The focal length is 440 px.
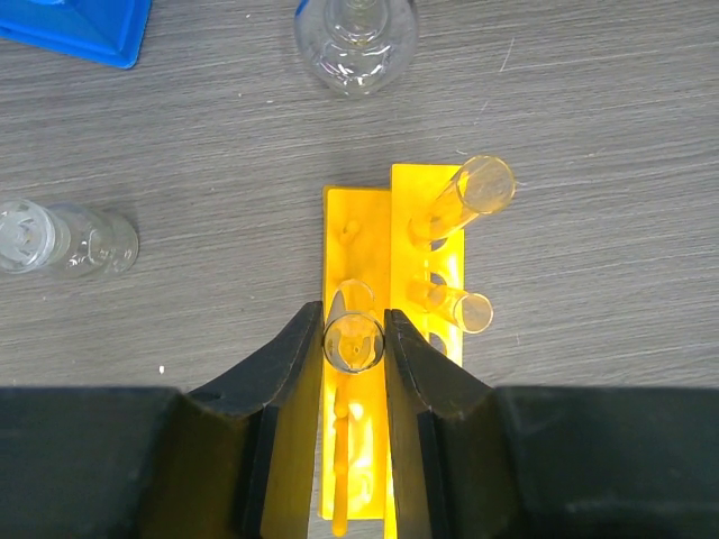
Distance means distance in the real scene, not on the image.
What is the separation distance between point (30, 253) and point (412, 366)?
0.221 m

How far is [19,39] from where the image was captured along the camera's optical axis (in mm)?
298

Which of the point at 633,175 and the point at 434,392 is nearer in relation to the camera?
the point at 434,392

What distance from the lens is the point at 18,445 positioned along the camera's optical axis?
3.1cm

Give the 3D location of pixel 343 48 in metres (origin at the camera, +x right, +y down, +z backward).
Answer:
(-0.011, -0.136, -0.270)

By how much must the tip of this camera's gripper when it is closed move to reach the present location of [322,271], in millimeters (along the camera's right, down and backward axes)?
(-25, -16, -167)

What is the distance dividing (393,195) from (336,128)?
0.377 ft

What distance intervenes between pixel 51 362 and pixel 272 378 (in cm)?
30.1

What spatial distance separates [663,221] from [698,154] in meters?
0.058

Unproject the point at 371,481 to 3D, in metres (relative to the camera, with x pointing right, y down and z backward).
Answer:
(0.007, 0.146, -0.301)

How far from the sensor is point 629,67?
1.077ft

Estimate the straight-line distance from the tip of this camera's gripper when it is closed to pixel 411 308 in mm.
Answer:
82

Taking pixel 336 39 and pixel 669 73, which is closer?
pixel 336 39

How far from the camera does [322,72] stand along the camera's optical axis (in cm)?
28.2

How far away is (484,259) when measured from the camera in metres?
0.322

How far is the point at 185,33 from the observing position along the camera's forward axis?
1.026ft

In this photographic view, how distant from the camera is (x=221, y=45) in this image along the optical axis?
0.314m

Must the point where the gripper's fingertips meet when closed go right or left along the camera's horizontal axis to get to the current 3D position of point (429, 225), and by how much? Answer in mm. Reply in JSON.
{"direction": "right", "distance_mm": 35}

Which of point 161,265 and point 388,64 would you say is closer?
point 388,64

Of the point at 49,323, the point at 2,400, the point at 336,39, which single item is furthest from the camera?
the point at 49,323

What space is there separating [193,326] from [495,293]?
8.63 inches

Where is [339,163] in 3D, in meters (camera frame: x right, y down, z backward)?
(-0.015, -0.076, -0.318)

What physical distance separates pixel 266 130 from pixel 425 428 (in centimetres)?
29.4

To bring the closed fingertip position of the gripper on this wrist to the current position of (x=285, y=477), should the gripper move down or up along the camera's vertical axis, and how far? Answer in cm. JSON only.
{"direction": "down", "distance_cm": 1.9}

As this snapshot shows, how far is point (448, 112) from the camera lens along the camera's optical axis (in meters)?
0.321

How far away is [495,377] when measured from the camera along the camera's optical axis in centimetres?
32.2

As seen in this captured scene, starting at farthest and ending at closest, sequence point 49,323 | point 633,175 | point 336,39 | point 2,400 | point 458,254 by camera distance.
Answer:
point 633,175, point 49,323, point 336,39, point 458,254, point 2,400
